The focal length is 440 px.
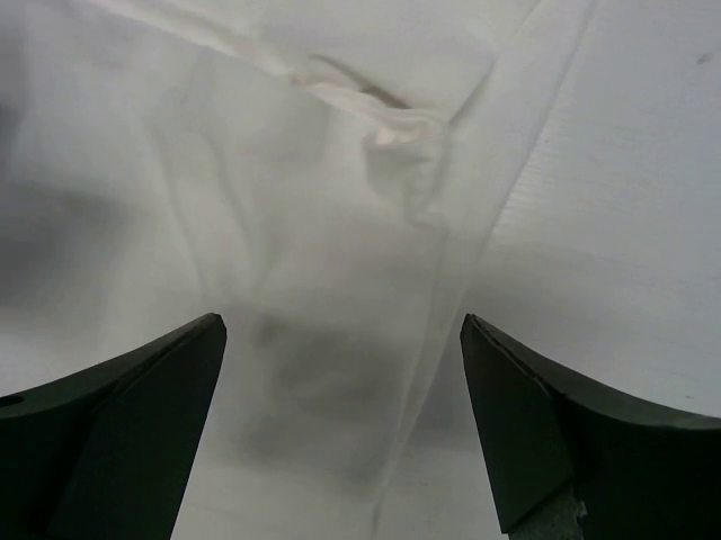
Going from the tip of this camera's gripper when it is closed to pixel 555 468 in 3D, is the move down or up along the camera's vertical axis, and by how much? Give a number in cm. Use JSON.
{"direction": "down", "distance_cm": 1.8}

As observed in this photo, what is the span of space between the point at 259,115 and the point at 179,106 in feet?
0.124

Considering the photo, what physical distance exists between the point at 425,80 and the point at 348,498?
8.15 inches

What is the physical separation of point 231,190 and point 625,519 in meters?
0.189

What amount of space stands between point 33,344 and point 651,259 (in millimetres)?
306

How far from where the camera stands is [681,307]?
0.198 m

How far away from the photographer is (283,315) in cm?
21.4

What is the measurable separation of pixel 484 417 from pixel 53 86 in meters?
0.236

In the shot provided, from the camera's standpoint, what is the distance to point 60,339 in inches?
8.91

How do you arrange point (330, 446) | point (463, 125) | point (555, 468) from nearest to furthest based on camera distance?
point (555, 468)
point (463, 125)
point (330, 446)

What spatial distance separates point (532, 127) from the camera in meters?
0.191

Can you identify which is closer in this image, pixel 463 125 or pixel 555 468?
pixel 555 468

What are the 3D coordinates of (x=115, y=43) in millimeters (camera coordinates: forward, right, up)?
(199, -112, 107)

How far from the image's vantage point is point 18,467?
0.061 meters

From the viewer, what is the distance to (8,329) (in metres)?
0.228

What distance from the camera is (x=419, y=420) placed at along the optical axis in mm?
217

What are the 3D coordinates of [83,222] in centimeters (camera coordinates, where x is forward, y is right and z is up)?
(21.4, -13.6, 2.7)

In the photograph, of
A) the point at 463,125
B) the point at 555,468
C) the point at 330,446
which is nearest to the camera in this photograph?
the point at 555,468

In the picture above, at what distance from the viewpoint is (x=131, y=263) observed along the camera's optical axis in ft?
0.706

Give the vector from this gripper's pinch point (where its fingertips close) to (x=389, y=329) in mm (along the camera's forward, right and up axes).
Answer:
(61, 20, -8)

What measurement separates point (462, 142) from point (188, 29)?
5.22 inches

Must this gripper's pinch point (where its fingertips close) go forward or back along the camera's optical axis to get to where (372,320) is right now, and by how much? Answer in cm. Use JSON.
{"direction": "forward", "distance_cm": 6.1}

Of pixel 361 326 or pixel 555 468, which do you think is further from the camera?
pixel 361 326

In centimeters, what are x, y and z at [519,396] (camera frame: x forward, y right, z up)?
(9.8, 3.5, -2.7)

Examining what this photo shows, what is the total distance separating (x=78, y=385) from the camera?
0.277 ft

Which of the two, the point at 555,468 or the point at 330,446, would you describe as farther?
the point at 330,446

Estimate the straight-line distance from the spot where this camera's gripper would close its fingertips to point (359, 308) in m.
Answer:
0.061
